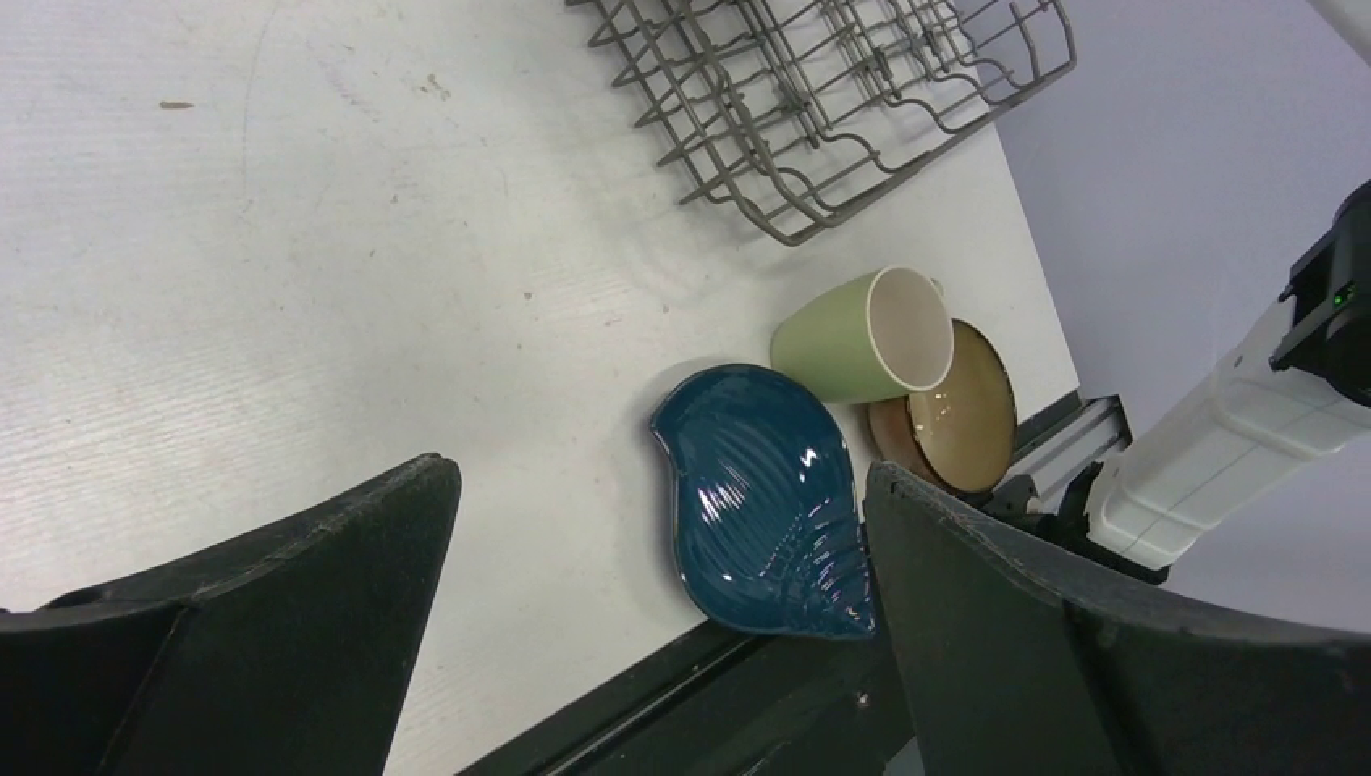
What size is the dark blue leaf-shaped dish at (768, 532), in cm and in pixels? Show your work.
Physical size ~ 16.8 cm
Edge pixels: (736, 363), (785, 632)
Size in the image = sqrt((785 - 736)**2 + (632 - 363)**2) = 273 px
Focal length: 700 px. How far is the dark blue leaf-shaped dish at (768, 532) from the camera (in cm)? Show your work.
Depth = focal length * physical size / size in the image = 700 * 16.8 / 273 = 43.1 cm
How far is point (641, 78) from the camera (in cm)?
46.7
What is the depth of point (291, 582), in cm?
8.9
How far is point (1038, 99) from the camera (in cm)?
73.6
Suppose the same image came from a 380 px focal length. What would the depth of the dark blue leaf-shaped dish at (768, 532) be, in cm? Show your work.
Depth = focal length * physical size / size in the image = 380 * 16.8 / 273 = 23.4 cm
